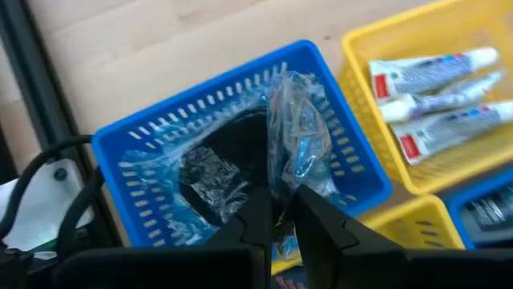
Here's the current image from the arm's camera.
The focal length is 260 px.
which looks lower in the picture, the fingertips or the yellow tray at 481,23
The fingertips
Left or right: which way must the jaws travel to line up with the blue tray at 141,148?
Left
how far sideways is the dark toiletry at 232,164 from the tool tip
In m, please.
Left by 0.027 metres
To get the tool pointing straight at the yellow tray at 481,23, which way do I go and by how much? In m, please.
Right by 0.178 metres / up by 0.079 metres
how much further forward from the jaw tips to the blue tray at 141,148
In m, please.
0.064 metres
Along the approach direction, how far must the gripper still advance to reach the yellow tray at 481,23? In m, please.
0.145 metres
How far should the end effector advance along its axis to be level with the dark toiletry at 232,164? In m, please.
0.061 metres
